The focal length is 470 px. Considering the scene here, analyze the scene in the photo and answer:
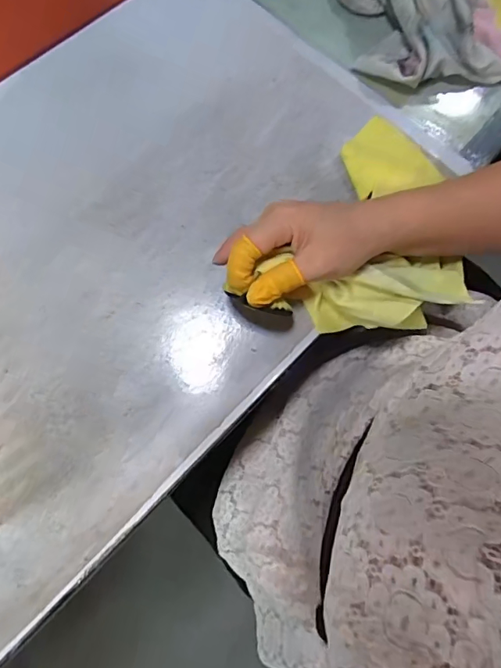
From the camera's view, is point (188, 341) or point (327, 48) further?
point (327, 48)

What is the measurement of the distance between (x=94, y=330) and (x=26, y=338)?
5.4cm

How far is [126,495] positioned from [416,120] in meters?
0.383

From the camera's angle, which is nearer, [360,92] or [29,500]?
[29,500]

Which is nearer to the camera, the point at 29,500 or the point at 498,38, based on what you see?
the point at 29,500

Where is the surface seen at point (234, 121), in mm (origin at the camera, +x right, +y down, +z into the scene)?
(-15, -189, 387)

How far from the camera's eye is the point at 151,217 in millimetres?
372

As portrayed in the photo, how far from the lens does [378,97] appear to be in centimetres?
40.1

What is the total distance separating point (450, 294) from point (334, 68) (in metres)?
0.231

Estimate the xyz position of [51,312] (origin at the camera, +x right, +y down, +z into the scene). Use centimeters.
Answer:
(-16.0, -2.0, 36.7)

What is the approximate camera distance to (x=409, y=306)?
1.134ft

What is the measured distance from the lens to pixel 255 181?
385 mm

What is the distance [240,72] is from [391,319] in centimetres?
25.3

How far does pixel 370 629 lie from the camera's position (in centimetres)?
17.5

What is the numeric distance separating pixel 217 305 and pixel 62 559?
0.657ft

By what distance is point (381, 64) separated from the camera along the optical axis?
38.7cm

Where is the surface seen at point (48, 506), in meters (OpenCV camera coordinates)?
(-0.142, 0.114, 0.345)

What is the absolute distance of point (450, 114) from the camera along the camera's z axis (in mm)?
404

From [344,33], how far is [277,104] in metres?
0.112

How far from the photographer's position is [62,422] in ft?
1.146

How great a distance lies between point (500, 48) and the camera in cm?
39.8
